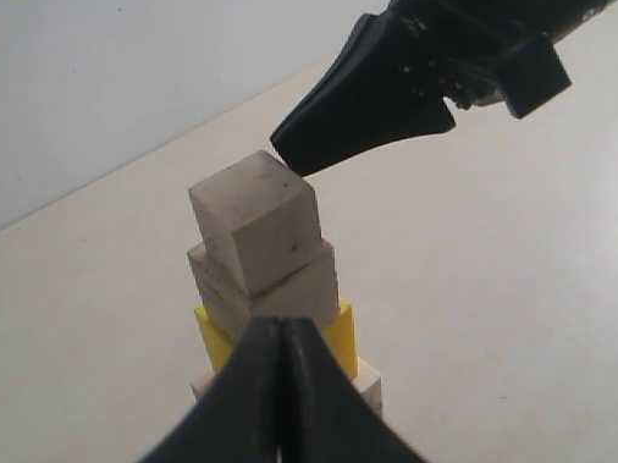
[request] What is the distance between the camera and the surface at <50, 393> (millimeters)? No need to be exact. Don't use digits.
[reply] four hundred sixty-six millimetres
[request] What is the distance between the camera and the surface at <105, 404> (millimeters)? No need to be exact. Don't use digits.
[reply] four hundred fifty-four millimetres
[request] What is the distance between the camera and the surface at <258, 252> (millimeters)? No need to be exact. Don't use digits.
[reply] two hundred forty-nine millimetres
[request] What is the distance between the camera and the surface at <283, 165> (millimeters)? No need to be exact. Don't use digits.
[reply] two hundred sixty-six millimetres
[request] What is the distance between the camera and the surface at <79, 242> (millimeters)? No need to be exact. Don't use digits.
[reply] five hundred ninety-nine millimetres
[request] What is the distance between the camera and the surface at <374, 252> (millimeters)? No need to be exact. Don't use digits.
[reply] five hundred forty-five millimetres
